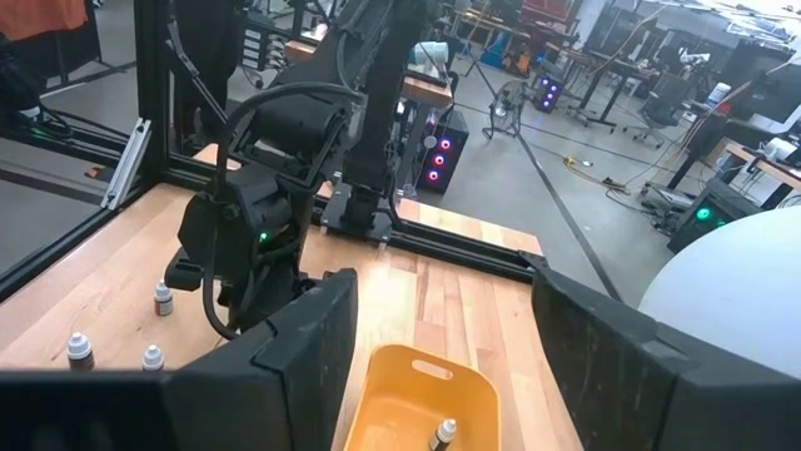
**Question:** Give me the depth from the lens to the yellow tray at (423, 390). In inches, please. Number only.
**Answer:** 18.7

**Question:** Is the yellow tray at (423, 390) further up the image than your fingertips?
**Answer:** no

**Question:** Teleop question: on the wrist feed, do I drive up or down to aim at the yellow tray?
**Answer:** down

